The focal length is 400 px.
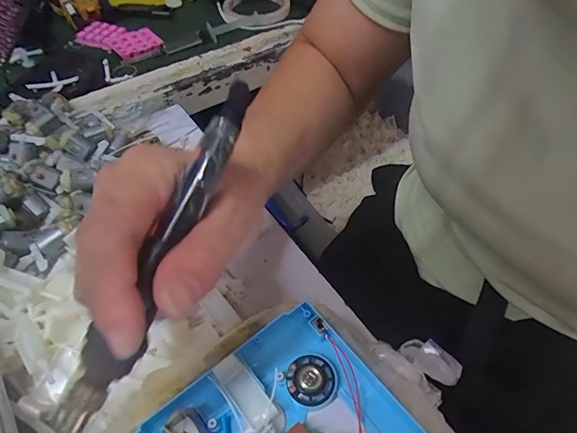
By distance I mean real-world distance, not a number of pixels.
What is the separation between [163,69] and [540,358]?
485 millimetres

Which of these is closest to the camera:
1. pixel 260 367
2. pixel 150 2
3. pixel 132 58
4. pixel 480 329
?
pixel 260 367

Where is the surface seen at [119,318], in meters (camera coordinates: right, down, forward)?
(-0.058, 0.035, 0.135)

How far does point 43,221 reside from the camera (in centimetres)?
33.6

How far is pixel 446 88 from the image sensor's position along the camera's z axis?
23.8cm

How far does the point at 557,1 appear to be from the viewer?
0.607ft

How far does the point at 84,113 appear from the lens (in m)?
0.421

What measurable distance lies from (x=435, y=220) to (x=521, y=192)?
15.9 centimetres

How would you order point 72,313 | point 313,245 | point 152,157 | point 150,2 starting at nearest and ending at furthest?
point 152,157 → point 72,313 → point 150,2 → point 313,245

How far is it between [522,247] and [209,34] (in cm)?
45.7

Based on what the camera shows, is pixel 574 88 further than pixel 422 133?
No

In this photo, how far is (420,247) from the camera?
1.252ft

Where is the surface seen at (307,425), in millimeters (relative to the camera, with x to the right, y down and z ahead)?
(11, 120, 227)

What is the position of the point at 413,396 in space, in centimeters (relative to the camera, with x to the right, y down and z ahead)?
(7.4, 10.7, 23.5)

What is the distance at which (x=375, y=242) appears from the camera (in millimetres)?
490

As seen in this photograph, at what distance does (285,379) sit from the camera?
0.765 feet

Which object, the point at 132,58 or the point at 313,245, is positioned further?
the point at 313,245

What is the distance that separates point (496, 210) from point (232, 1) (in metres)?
0.526

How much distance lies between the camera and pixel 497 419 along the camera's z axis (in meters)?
0.320

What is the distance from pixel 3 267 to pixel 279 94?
9.52 inches

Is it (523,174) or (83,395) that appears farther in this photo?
(523,174)

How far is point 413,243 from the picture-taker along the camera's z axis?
39.0cm

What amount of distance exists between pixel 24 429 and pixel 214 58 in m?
0.415
